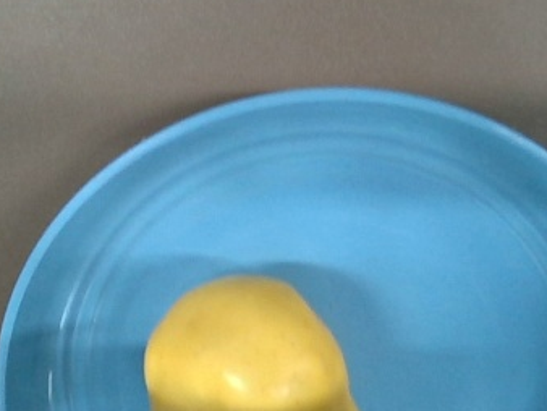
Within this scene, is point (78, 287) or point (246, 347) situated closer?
point (246, 347)

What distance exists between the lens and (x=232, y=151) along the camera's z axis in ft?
0.574

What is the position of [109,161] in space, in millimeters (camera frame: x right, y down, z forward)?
(-50, -14, 191)

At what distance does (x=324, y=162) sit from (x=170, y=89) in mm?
50

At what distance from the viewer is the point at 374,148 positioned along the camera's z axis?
0.176m

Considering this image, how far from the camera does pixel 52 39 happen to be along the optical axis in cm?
18.0

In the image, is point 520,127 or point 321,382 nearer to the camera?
point 321,382

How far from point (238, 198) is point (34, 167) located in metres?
0.064

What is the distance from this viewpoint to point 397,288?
191 millimetres

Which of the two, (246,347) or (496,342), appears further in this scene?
(496,342)

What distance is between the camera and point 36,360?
0.621ft

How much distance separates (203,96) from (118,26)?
31 millimetres

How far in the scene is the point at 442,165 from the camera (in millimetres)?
177

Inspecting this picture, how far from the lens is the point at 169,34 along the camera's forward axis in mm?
180

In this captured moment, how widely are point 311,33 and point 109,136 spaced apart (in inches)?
2.64

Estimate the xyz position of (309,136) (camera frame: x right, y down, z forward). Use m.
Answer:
(0.010, -0.019, 0.174)

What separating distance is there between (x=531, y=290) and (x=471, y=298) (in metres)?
0.018

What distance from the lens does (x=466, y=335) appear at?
0.194m

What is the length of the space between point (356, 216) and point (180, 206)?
0.052 metres

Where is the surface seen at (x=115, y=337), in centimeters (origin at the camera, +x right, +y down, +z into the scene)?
(-4.9, 4.1, 19.4)

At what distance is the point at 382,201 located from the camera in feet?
0.602
